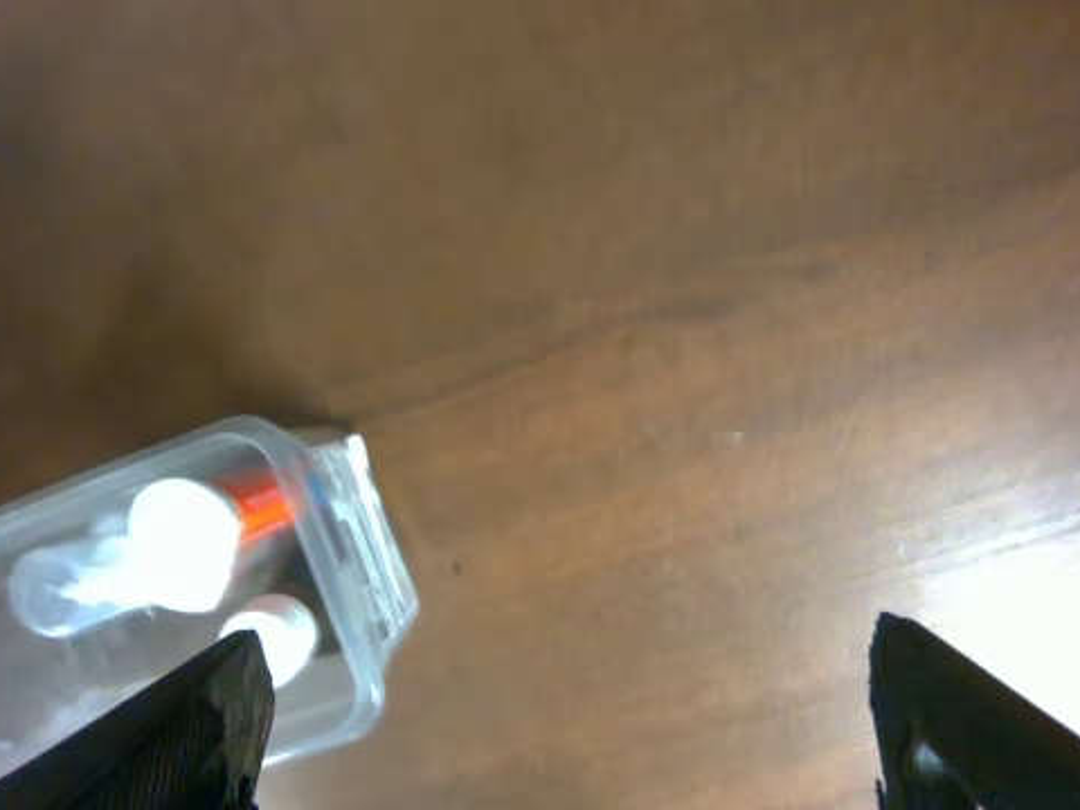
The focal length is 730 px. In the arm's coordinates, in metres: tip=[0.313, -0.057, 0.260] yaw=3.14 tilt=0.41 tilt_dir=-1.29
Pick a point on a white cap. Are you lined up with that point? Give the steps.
White cap: at (273, 615)
Spot straight below the gripper: (608, 454)
Offset right in the picture ~ -0.117 m
Offset up in the picture ~ -0.049 m
Picture right, in the arm's axes = (cos(yaw), sin(yaw)) = (cos(3.14), sin(3.14)) = (-1.000, 0.002)
Picture up, in the arm's axes = (-sin(yaw), cos(yaw)) = (-0.002, -1.000)
Move = offset right * picture right + offset up * picture up = -0.117 * (-1.000, 0.002) + (-0.049) * (-0.002, -1.000) = (0.117, 0.049) m
Goal = tip + move = (0.313, -0.057) + (0.117, 0.049) = (0.430, -0.008) m
Length of the move = sqrt(0.117**2 + 0.049**2) = 0.127 m
Lined up (within 0.02 m)? 0.127 >= 0.02, so no
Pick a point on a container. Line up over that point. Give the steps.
Container: at (43, 615)
Spot straight below the gripper: (608, 454)
Offset right in the picture ~ -0.184 m
Offset up in the picture ~ -0.042 m
Picture right, in the arm's axes = (cos(yaw), sin(yaw)) = (cos(3.14), sin(3.14)) = (-1.000, 0.002)
Picture up, in the arm's axes = (-sin(yaw), cos(yaw)) = (-0.002, -1.000)
Move = offset right * picture right + offset up * picture up = -0.184 * (-1.000, 0.002) + (-0.042) * (-0.002, -1.000) = (0.184, 0.042) m
Goal = tip + move = (0.313, -0.057) + (0.184, 0.042) = (0.497, -0.015) m
Length of the move = sqrt(0.184**2 + 0.042**2) = 0.189 m
Lined up before moving (within 0.02 m)? 0.189 >= 0.02, so no
